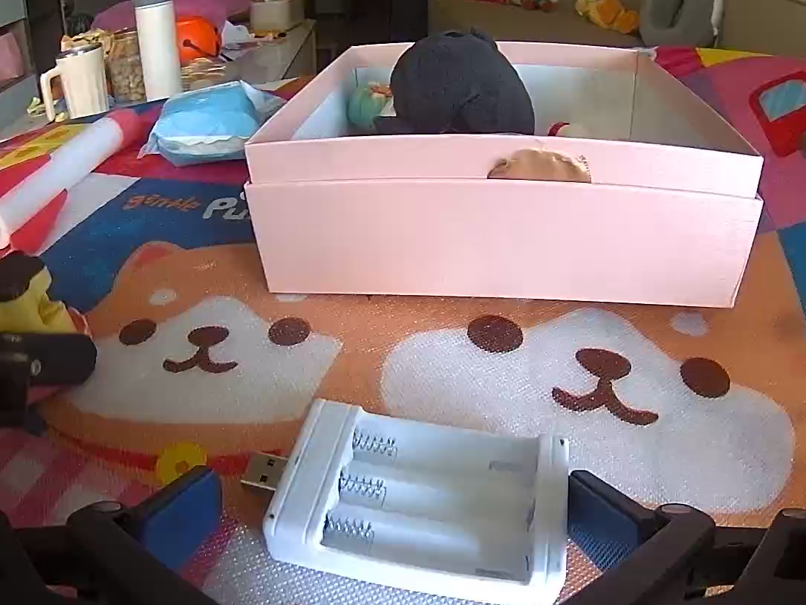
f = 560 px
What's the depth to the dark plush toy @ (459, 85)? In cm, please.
about 24.0 cm

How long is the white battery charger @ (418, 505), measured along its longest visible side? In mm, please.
about 72 mm

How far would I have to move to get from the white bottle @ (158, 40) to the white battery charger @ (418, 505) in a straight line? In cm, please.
about 84.3 cm

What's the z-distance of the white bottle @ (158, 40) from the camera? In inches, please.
about 27.8 in

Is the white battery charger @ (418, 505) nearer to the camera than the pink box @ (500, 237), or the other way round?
the white battery charger

